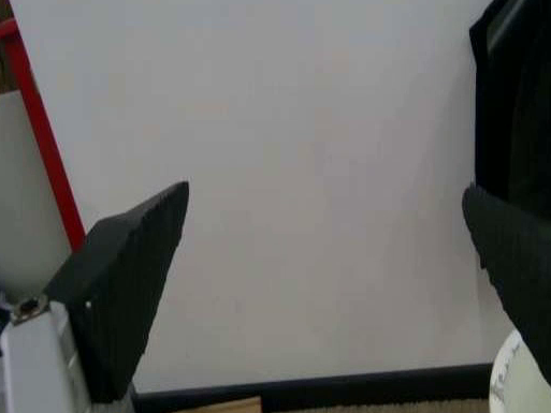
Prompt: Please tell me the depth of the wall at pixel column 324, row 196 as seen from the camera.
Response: 52.3 cm

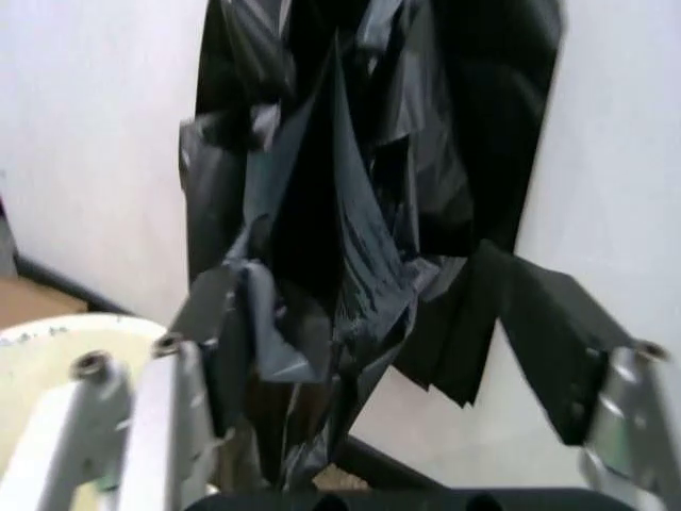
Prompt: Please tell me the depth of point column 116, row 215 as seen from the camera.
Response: 56.6 cm

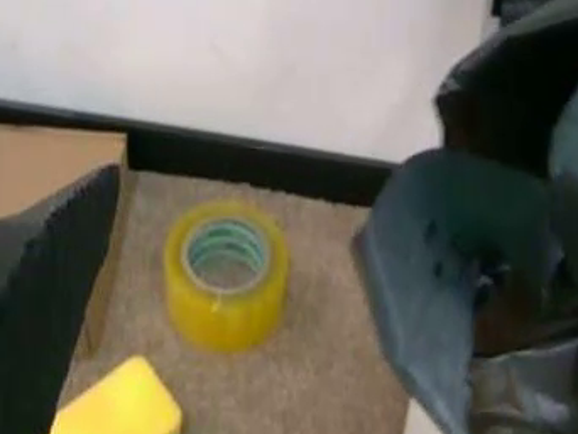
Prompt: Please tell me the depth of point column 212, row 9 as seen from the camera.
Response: 57.1 cm

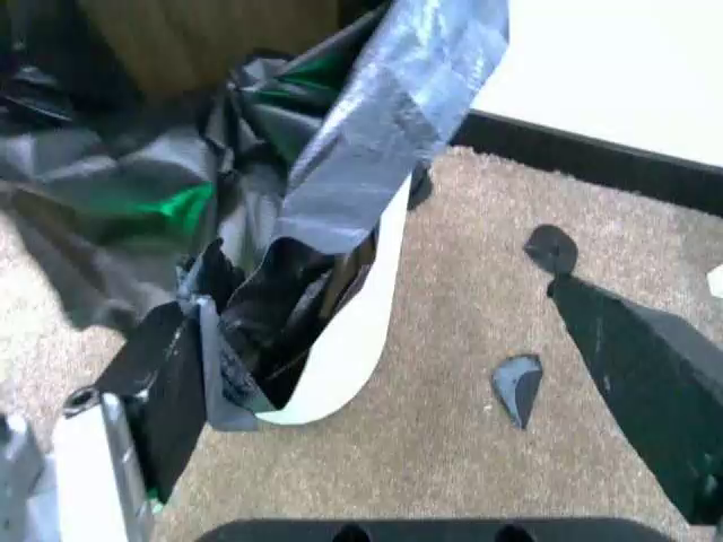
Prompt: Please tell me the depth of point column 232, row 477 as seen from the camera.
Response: 35.4 cm

